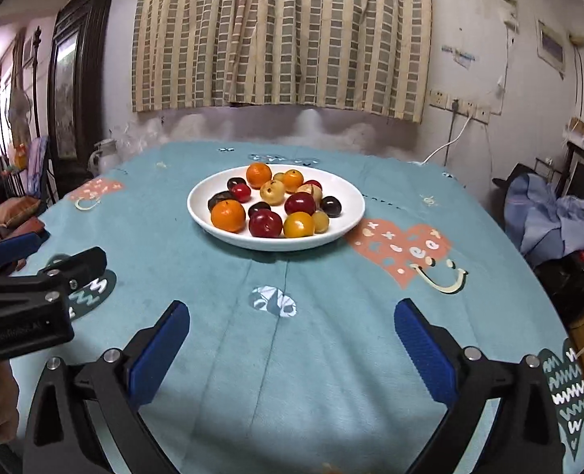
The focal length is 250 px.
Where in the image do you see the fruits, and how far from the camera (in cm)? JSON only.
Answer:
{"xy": [272, 190], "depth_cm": 36.6}

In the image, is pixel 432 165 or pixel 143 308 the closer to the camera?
pixel 143 308

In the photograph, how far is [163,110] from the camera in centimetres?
110.9

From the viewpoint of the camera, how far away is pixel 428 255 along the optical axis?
0.283 metres

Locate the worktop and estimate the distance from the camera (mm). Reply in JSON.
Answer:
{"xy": [297, 352], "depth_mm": 186}

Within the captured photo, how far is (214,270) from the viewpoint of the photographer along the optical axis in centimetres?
26.1

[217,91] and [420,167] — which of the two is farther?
[217,91]

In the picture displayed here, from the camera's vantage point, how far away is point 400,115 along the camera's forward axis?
33.61 inches

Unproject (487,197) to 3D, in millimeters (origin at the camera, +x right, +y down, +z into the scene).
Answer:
(1050, -207, 1019)

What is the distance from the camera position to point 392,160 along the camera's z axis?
2.019ft

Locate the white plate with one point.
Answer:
(354, 206)

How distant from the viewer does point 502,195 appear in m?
0.975

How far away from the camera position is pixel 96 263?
11.2cm

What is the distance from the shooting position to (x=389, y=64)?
0.726m

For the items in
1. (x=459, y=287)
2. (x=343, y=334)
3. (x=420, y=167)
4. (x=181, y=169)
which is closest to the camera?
(x=343, y=334)

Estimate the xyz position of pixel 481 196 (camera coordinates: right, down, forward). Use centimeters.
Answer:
(100.2, -21.1, 102.6)

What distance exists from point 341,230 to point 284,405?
0.193m

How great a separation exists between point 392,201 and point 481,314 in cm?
25.1

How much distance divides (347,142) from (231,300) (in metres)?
1.028

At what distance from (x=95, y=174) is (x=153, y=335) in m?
1.156
